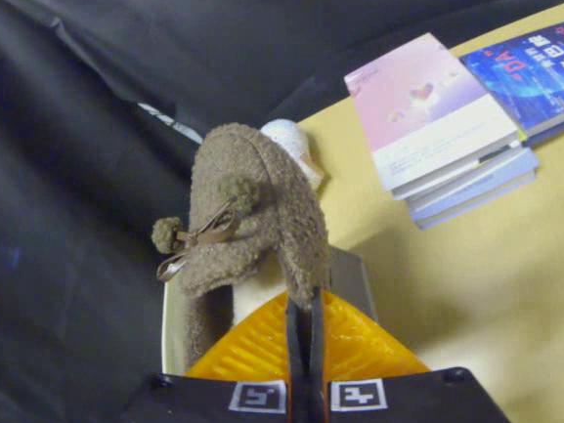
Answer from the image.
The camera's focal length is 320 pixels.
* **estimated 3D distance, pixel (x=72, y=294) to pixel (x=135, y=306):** 5 inches
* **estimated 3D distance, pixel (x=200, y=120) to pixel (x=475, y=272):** 28 inches
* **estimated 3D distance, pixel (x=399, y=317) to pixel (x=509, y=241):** 6 inches
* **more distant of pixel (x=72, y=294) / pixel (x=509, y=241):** pixel (x=72, y=294)
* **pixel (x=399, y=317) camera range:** 14 inches
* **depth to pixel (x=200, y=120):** 31 inches
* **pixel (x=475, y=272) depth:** 12 inches
